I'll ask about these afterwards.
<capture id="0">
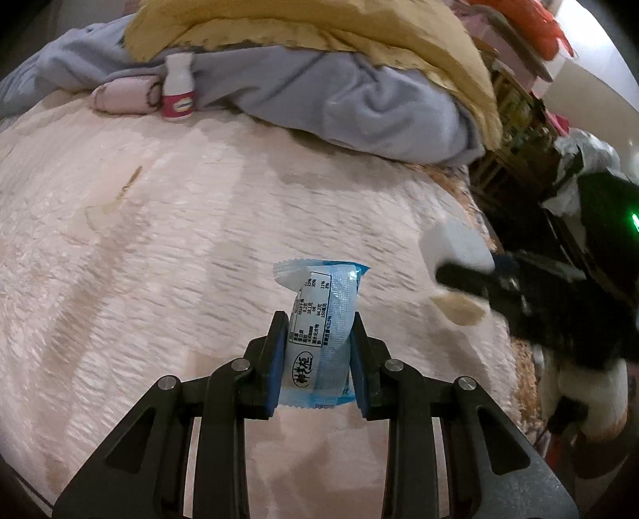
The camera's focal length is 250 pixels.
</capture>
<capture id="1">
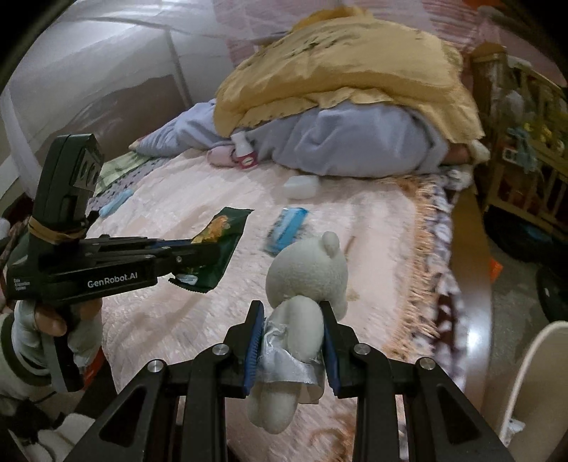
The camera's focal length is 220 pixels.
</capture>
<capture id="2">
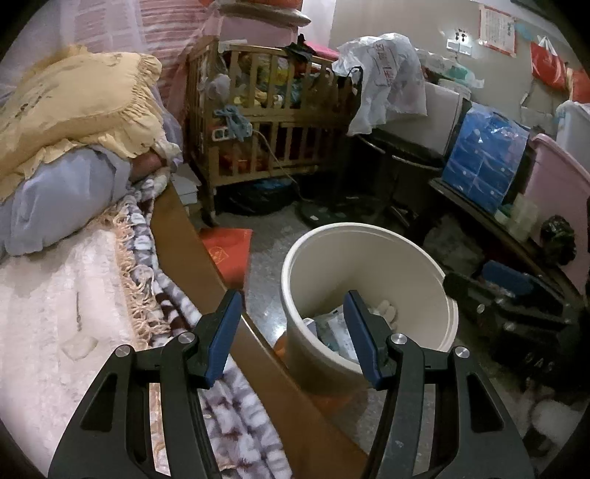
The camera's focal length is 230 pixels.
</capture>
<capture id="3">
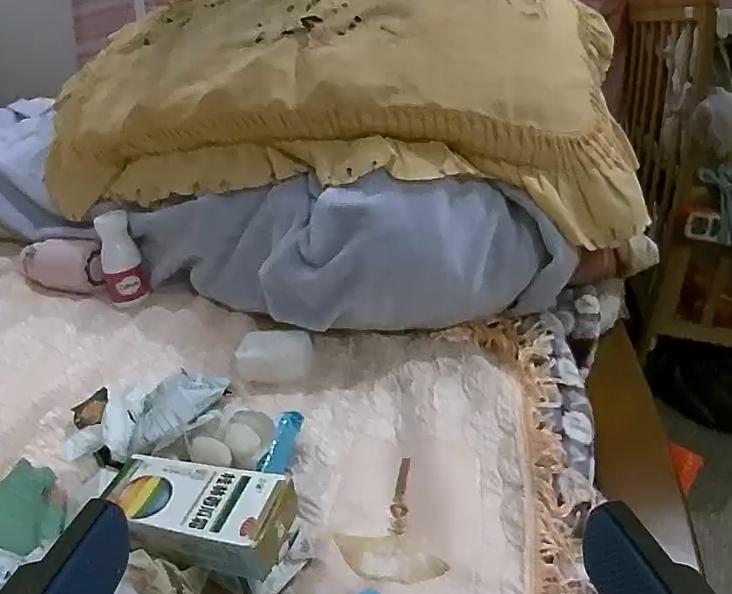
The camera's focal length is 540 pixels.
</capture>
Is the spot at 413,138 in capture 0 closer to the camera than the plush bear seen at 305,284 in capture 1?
no
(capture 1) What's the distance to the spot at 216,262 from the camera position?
17.9 cm
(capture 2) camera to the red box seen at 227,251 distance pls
78.8 cm
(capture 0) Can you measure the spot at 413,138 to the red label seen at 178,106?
33.1 cm
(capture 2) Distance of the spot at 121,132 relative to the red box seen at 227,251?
56.7 cm
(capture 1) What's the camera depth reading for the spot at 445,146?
24.0 cm
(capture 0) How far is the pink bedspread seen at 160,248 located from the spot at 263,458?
17.3 cm
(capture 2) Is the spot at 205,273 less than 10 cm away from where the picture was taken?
no
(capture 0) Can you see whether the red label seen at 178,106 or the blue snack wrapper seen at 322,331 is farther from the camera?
the red label
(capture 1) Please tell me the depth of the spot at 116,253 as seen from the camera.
11.1 cm
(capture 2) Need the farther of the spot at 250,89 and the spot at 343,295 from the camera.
the spot at 250,89
